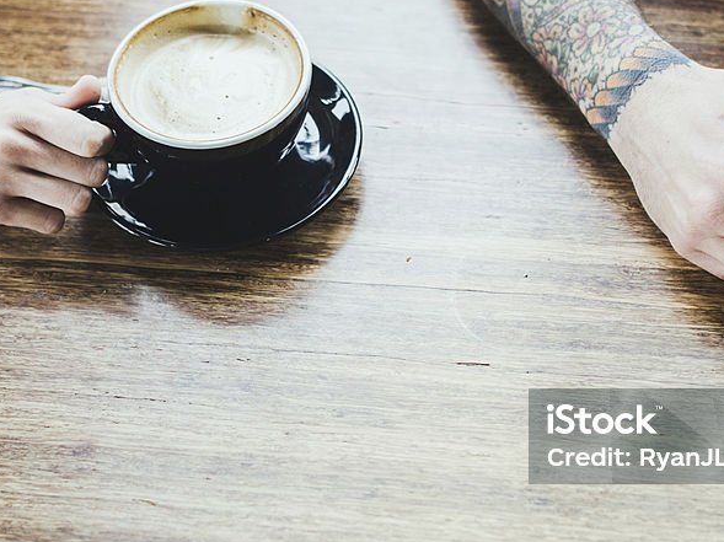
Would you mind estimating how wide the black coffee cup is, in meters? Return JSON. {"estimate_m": 0.126}
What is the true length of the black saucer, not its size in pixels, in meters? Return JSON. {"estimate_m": 0.139}
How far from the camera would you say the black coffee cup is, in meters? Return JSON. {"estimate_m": 0.660}
